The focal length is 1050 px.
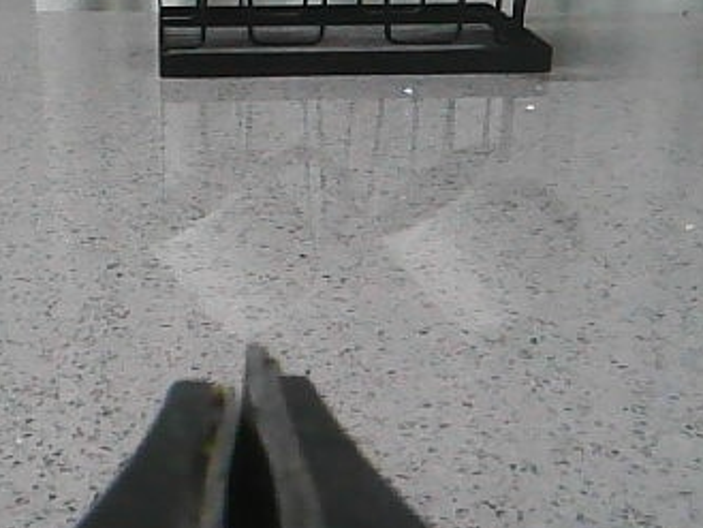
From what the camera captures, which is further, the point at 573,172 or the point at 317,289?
the point at 573,172

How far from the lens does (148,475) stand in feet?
0.309

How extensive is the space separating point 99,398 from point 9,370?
0.031 metres

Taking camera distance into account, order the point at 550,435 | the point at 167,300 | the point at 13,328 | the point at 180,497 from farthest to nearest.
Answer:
1. the point at 167,300
2. the point at 13,328
3. the point at 550,435
4. the point at 180,497

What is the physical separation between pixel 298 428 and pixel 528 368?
0.706ft

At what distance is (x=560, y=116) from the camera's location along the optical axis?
53.9cm

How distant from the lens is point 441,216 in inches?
16.24

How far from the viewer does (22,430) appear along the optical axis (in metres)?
0.270

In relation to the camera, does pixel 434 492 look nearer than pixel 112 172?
Yes

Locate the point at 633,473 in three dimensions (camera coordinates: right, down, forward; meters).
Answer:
(0.068, 0.051, 0.269)

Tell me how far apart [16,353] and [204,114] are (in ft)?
0.798

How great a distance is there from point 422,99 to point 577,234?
179mm

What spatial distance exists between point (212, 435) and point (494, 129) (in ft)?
1.410

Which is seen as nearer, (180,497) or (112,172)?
(180,497)

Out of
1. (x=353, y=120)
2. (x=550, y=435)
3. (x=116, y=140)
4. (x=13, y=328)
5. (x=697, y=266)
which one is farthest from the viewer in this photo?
(x=353, y=120)

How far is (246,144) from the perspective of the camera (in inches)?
19.09

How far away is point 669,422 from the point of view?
0.954ft

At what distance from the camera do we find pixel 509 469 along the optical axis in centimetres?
26.8

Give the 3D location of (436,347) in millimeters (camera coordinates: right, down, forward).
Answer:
(25, 25, 321)

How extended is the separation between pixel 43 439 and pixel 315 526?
199 mm

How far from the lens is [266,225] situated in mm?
399

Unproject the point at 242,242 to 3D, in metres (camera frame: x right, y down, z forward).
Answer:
(-0.040, -0.008, 0.383)

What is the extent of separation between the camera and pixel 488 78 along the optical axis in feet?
1.975
